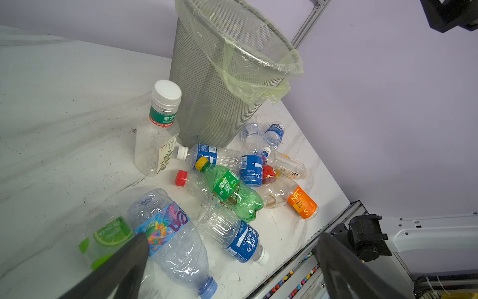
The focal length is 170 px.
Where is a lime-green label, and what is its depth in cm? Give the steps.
Pixel: (223, 189)
Edge pixels: (217, 196), (235, 174)
Size in the image = √((235 - 217)² + (196 - 174)²) = 28 px
True size ≈ 5.5 cm
Distance = focal length · true size / size in the image = 170 · 5.5 / 28 = 33.4 cm
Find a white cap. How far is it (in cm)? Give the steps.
Pixel: (166, 94)
Edge pixels: (161, 107), (171, 81)
Size in the image = √((171 - 161)² + (107 - 81)²) = 28 px
True size ≈ 4.2 cm
Distance = focal length · true size / size in the image = 170 · 4.2 / 28 = 25.5 cm
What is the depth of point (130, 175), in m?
0.351
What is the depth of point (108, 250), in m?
0.234
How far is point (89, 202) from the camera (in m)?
0.296
